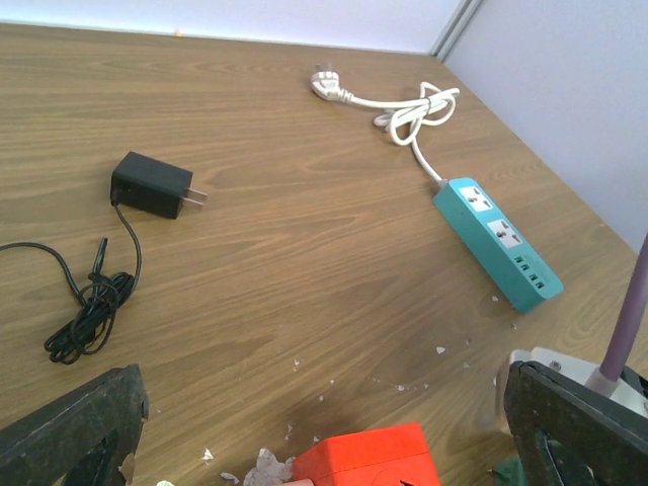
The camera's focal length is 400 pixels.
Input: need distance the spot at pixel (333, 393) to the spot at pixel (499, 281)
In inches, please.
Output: 9.1 in
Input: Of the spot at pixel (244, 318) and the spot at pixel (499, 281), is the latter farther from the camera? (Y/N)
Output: Y
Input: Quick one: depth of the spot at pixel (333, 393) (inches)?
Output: 10.7 in
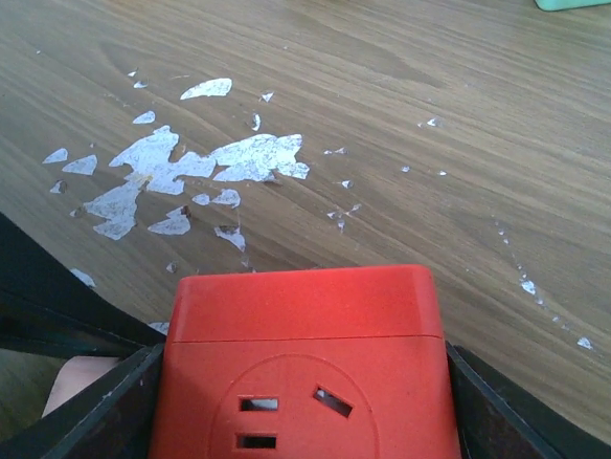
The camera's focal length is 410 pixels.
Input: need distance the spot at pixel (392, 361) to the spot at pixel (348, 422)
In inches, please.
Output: 0.5 in
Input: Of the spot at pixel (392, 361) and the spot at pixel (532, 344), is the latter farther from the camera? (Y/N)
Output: Y
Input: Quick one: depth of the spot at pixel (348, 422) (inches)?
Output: 2.9 in
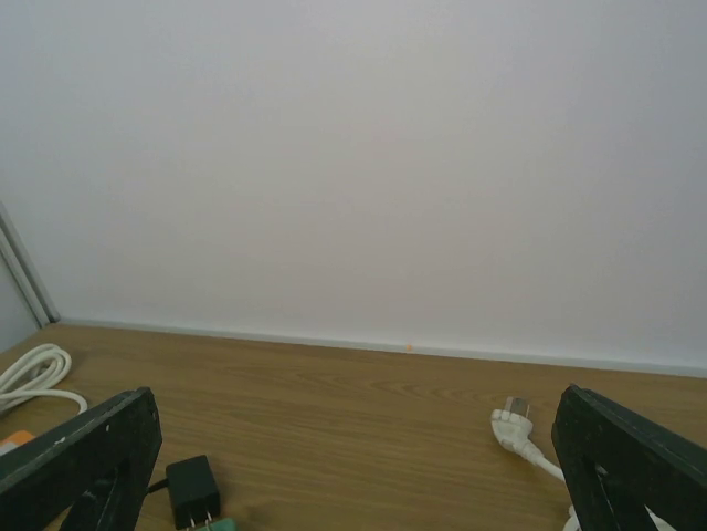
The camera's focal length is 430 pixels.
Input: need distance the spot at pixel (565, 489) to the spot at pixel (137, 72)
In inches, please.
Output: 23.4 in
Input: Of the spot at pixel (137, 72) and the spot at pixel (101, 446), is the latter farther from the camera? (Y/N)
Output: N
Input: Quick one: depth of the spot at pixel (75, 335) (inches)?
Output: 26.7 in
